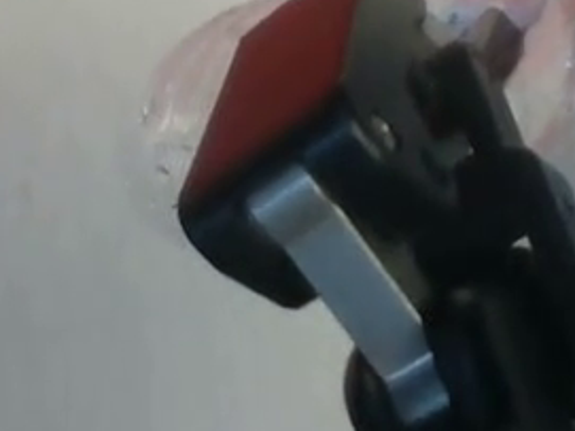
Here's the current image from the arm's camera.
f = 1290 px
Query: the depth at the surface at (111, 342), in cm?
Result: 60.2 centimetres
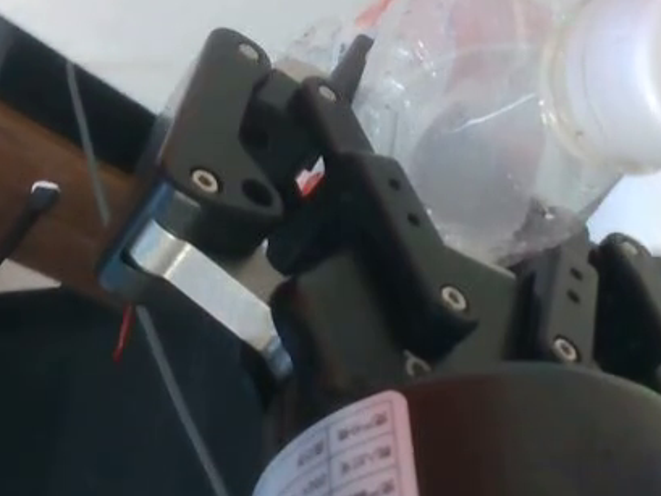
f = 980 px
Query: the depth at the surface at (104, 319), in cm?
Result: 150.3 centimetres
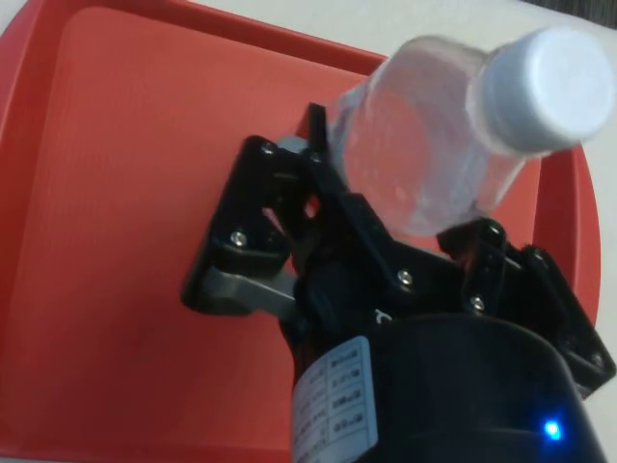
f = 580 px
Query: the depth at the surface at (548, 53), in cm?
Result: 15.0 centimetres
